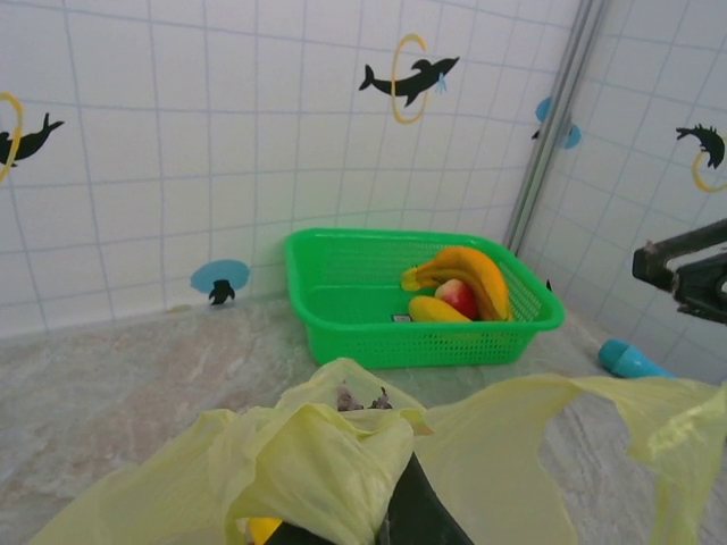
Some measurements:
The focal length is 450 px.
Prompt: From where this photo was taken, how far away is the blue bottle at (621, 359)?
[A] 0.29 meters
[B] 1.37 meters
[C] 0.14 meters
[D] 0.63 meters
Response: D

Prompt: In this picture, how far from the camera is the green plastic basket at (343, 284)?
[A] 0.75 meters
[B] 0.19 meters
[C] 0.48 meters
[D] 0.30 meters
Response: A

